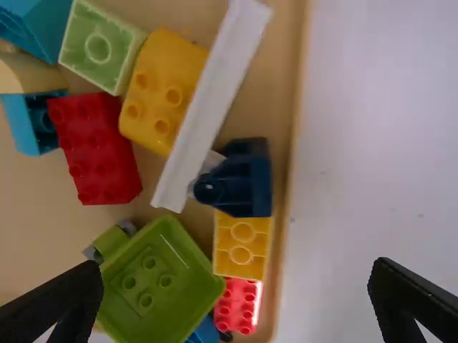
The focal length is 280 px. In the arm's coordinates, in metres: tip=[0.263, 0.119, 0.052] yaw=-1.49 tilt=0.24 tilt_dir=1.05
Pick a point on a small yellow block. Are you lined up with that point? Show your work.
Small yellow block: pixel (242, 246)
Going straight down, the gripper lands at: (254, 214)
Offset right in the image ~ -0.008 m
Offset up in the image ~ -0.027 m
Image right, in the arm's axes = (cos(yaw), sin(yaw)) = (cos(-1.49), sin(-1.49)) = (0.081, -0.997)
Image up, in the arm's axes = (-sin(yaw), cos(yaw)) = (0.997, 0.081)
Move = offset right * image right + offset up * image up = -0.008 * (0.081, -0.997) + (-0.027) * (0.997, 0.081) = (-0.028, 0.006) m
Target = tip + move = (0.263, 0.119) + (-0.028, 0.006) = (0.235, 0.125) m
Length of the move = sqrt((-0.028)**2 + 0.006**2) = 0.029 m
Lined up (within 0.02 m)? 0.029 >= 0.02, so no
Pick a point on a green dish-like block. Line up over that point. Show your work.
Green dish-like block: pixel (157, 279)
Going straight down, the gripper lands at: (254, 214)
Offset right in the image ~ -0.059 m
Offset up in the image ~ -0.050 m
Image right, in the arm's axes = (cos(yaw), sin(yaw)) = (cos(-1.49), sin(-1.49)) = (0.081, -0.997)
Image up, in the arm's axes = (-sin(yaw), cos(yaw)) = (0.997, 0.081)
Move = offset right * image right + offset up * image up = -0.059 * (0.081, -0.997) + (-0.050) * (0.997, 0.081) = (-0.055, 0.055) m
Target = tip + move = (0.263, 0.119) + (-0.055, 0.055) = (0.208, 0.174) m
Length of the move = sqrt((-0.055)**2 + 0.055**2) = 0.078 m
Already lined up (within 0.02 m)? 0.078 >= 0.02, so no
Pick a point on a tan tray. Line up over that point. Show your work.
Tan tray: pixel (36, 229)
Going straight down, the gripper lands at: (254, 214)
Offset right in the image ~ -0.175 m
Offset up in the image ~ -0.045 m
Image right, in the arm's axes = (cos(yaw), sin(yaw)) = (cos(-1.49), sin(-1.49)) = (0.081, -0.997)
Image up, in the arm's axes = (-sin(yaw), cos(yaw)) = (0.997, 0.081)
Move = offset right * image right + offset up * image up = -0.175 * (0.081, -0.997) + (-0.045) * (0.997, 0.081) = (-0.059, 0.171) m
Target = tip + move = (0.263, 0.119) + (-0.059, 0.171) = (0.204, 0.290) m
Length of the move = sqrt((-0.059)**2 + 0.171**2) = 0.181 m
Already lined up (within 0.02 m)? 0.181 >= 0.02, so no
